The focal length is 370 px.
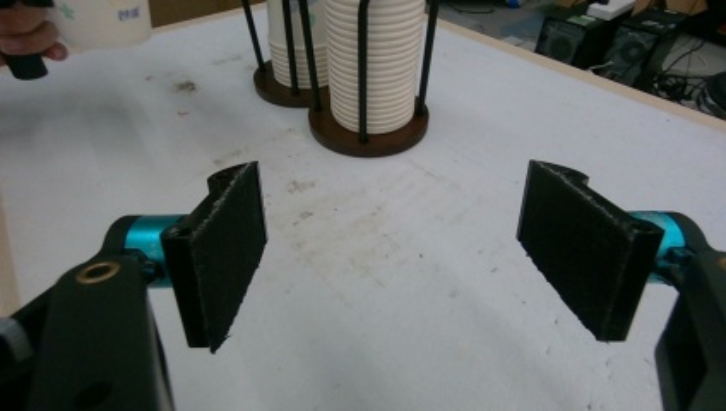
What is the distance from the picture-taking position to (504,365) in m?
0.184

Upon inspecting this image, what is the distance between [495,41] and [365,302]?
1.344ft

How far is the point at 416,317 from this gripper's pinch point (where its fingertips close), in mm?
107

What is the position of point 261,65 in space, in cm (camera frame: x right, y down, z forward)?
(-10.6, -14.5, 38.7)

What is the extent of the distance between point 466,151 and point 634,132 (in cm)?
15.7

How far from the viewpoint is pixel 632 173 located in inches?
11.35

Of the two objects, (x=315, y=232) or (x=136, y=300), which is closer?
(x=136, y=300)

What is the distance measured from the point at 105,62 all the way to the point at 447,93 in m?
0.398

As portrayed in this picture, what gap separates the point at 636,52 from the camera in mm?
1486

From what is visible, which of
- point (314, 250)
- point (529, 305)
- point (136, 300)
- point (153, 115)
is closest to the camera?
point (136, 300)

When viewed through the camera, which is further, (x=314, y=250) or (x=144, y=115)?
(x=144, y=115)

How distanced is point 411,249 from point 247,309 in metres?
0.104

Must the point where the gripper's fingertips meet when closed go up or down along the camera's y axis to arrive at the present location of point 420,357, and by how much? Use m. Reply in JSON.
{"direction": "down", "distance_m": 0.070}

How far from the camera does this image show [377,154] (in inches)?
11.82

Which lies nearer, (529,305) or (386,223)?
(529,305)

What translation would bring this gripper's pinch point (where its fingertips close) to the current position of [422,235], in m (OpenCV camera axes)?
(0.030, 0.013, 0.131)

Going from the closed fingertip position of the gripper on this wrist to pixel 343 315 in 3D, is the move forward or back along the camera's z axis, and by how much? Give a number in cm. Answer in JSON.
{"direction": "forward", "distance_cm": 9.1}

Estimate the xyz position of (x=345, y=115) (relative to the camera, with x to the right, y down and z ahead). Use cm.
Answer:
(-1.4, -7.3, 30.4)

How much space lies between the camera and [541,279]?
8.63 inches

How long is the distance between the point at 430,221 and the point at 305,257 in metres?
0.087

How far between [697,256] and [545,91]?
1.174 ft

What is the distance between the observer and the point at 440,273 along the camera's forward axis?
223 mm

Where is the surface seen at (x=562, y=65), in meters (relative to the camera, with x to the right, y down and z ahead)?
(0.230, -0.160, 0.425)

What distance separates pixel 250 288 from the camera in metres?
0.215

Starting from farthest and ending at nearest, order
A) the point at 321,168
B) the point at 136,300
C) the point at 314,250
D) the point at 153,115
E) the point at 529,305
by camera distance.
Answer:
the point at 153,115, the point at 321,168, the point at 314,250, the point at 529,305, the point at 136,300

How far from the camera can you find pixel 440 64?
0.428m

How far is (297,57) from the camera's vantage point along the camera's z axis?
1.116 ft
